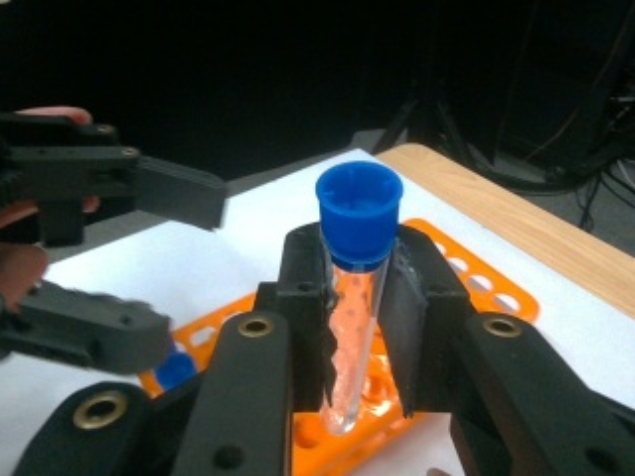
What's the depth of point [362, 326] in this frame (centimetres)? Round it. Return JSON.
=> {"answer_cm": 9}
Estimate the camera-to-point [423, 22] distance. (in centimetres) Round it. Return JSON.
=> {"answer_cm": 135}
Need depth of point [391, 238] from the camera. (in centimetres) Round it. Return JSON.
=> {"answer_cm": 7}
